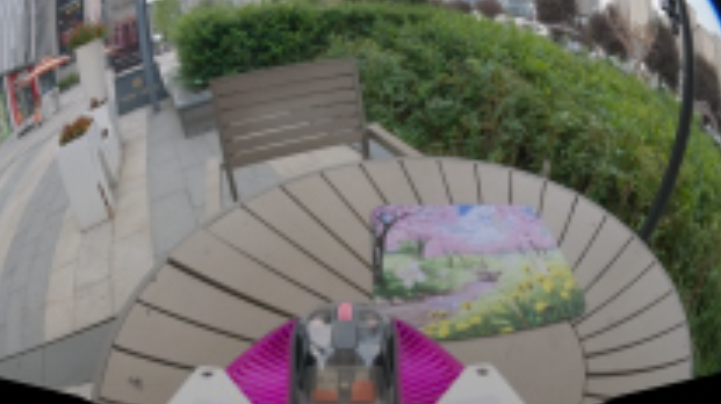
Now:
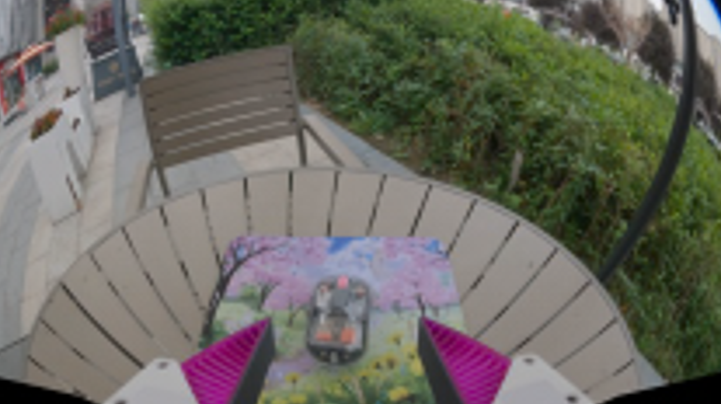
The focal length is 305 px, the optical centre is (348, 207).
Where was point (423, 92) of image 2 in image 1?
[454, 108]
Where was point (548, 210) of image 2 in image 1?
hidden
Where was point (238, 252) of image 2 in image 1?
[384, 218]
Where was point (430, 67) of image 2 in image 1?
[460, 85]
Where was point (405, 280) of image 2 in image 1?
[519, 232]
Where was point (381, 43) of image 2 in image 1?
[410, 62]
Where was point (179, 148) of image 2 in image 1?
[254, 148]
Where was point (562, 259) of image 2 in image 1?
[612, 222]
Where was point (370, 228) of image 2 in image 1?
[480, 199]
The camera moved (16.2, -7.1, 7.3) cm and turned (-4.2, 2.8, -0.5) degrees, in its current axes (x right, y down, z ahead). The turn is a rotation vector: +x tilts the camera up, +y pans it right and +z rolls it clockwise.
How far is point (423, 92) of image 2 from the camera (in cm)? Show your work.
Same point in image 1: (454, 108)
Lens distortion: too large to triangulate
Depth ≈ 190.7 cm
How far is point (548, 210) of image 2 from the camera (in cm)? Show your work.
Same point in image 1: hidden, so can't triangulate
Depth ≈ 126.8 cm
